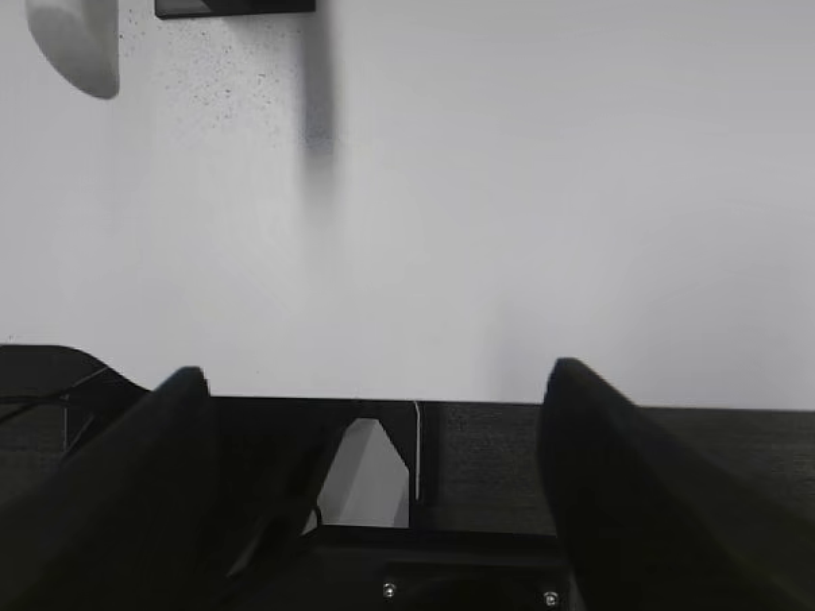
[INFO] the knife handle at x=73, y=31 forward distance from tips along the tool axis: 9cm
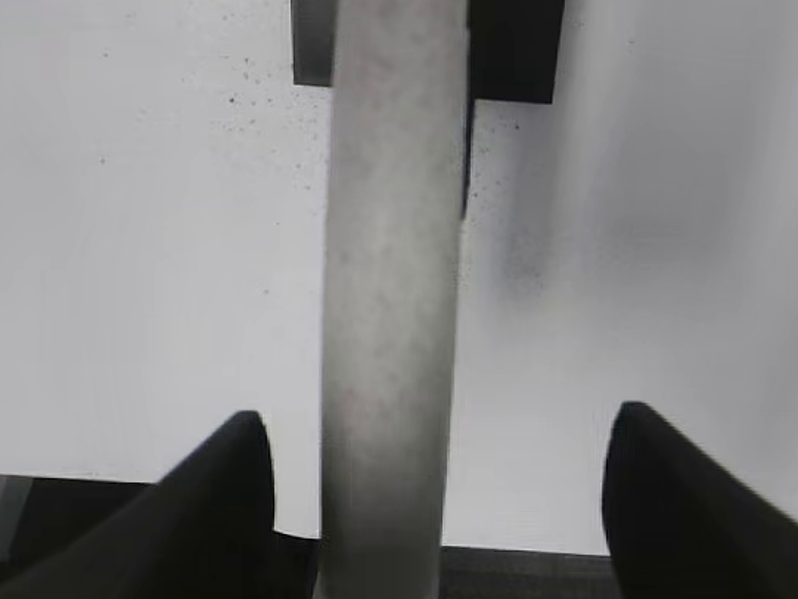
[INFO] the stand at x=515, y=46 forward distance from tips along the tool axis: 12cm
